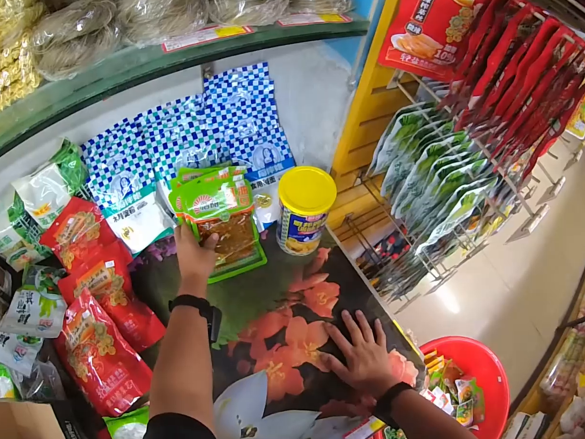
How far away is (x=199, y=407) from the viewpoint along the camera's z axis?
0.315 metres

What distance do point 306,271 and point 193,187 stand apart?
29.6cm

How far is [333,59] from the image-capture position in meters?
0.414

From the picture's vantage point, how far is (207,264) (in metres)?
0.534

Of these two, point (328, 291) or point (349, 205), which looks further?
point (349, 205)

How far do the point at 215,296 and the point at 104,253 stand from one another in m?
0.266

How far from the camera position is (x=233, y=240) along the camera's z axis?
63.2 centimetres

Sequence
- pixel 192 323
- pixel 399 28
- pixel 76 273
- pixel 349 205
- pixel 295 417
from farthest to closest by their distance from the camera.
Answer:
pixel 349 205 → pixel 76 273 → pixel 295 417 → pixel 192 323 → pixel 399 28

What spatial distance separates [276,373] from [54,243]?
60.6 cm

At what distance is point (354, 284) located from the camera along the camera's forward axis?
0.636 meters

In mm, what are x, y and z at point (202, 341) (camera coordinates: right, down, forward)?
(-142, 190, 415)

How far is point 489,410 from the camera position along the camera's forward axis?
709mm

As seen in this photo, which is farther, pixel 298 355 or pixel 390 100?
pixel 298 355

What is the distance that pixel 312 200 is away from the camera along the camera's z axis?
20.08 inches

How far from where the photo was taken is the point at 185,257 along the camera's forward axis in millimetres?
521

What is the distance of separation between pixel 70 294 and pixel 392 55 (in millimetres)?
744

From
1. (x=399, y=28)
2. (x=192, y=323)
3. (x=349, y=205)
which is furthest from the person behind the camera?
(x=349, y=205)

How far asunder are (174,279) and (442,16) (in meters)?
0.682

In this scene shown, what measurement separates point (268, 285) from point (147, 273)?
0.281m

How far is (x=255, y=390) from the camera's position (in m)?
0.497

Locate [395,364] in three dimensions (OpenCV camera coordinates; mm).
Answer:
(209, 312, 545)

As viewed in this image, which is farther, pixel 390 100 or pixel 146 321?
pixel 146 321

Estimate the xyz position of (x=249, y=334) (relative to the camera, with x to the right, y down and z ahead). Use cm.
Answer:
(-9.0, 23.1, 55.6)
